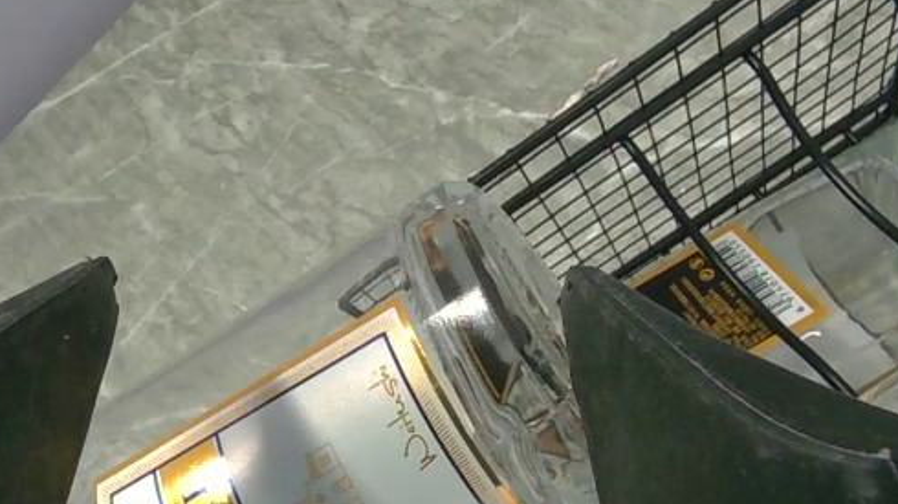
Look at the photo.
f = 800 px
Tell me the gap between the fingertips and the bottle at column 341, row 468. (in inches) 1.5
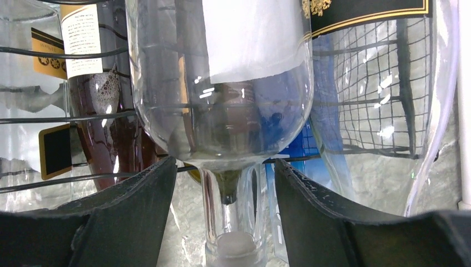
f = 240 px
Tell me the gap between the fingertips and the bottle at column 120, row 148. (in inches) 4.2
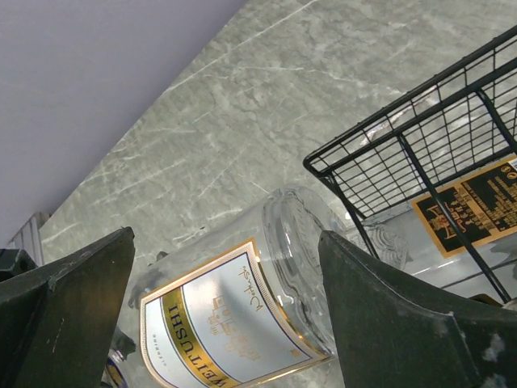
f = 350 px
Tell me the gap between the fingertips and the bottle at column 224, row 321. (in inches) 1.5
